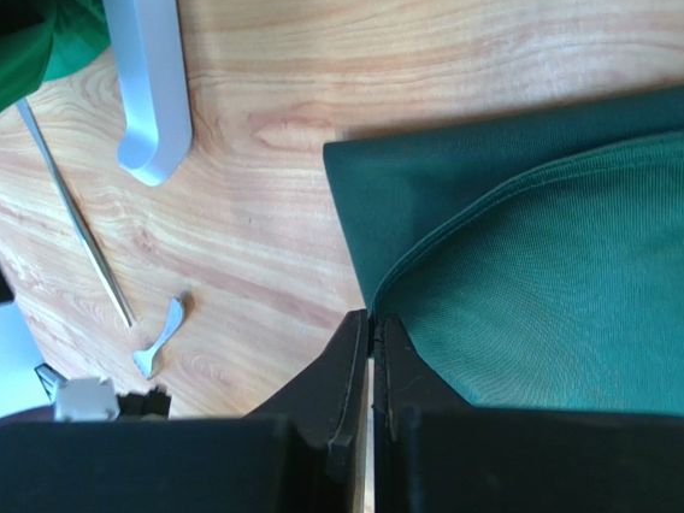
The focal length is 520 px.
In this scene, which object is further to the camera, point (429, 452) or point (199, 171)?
point (199, 171)

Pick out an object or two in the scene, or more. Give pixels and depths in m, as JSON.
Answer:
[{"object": "thin metal rod", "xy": [75, 223], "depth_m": 0.420}]

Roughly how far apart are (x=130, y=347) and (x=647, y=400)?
43.3 cm

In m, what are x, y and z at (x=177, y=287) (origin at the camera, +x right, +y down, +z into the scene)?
(-0.112, 0.021, 0.361)

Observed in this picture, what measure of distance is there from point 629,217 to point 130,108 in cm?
22.8

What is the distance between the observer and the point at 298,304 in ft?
0.90

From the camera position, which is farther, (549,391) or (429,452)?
(549,391)

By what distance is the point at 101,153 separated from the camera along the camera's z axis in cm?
35.0

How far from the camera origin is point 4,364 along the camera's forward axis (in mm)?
776

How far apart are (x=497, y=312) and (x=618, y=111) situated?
0.273ft

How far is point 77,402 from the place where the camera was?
7.18 inches

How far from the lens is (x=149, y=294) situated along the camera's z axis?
0.40 meters

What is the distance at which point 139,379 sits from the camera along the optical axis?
506 mm

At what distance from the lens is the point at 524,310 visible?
182 mm

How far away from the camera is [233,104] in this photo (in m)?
0.24

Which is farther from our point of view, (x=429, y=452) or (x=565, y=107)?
(x=565, y=107)

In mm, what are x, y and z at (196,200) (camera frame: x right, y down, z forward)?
(-81, -31, 297)

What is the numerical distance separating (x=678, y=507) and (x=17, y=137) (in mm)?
510
